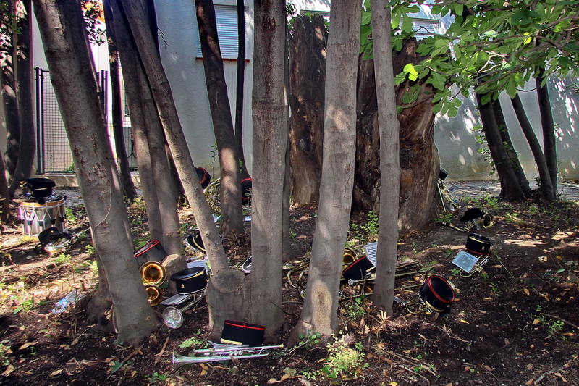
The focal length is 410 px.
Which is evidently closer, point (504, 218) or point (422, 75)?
point (422, 75)

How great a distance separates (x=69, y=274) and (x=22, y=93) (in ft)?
17.8

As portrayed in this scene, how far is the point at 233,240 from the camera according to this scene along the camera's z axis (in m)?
5.96

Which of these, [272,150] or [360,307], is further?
[360,307]

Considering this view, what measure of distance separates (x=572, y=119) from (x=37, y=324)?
576 inches

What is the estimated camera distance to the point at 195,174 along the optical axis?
378 centimetres

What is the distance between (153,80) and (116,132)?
595 centimetres

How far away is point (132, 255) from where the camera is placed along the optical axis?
3.60m

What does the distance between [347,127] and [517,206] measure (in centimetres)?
659

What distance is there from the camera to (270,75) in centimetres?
307

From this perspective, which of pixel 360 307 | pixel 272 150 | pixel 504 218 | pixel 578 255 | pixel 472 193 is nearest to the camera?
pixel 272 150

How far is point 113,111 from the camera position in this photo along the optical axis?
8961mm

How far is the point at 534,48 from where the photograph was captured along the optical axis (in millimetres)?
3832

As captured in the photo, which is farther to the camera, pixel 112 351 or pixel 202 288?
pixel 202 288

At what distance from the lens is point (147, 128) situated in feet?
14.6

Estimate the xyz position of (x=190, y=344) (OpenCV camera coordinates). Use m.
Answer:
(-0.84, 1.28, 3.46)

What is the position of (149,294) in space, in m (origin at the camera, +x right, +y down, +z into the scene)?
(-1.42, 1.03, 4.14)

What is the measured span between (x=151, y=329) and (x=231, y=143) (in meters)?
2.98

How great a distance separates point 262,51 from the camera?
10.0ft

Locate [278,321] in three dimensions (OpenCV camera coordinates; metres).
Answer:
(-0.10, 1.14, 3.63)

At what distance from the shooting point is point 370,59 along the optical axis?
22.7ft

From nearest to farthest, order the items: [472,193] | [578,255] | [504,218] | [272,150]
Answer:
1. [272,150]
2. [578,255]
3. [504,218]
4. [472,193]

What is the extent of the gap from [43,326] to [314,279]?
8.89ft
